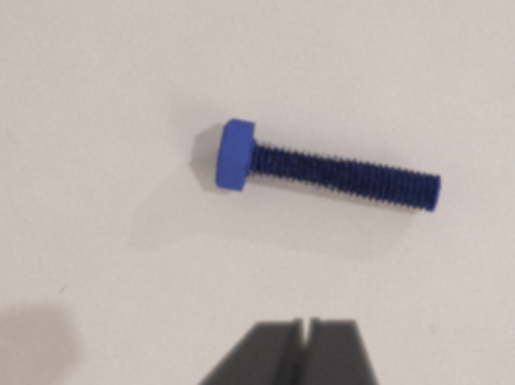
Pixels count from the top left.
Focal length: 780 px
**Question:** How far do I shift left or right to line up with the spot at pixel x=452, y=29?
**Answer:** Right 3.5 cm

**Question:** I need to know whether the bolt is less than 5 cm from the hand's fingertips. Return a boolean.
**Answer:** False

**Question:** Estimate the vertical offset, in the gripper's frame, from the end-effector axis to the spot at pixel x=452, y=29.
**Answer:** Up 3.6 cm

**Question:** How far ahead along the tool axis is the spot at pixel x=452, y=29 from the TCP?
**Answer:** 16.5 cm

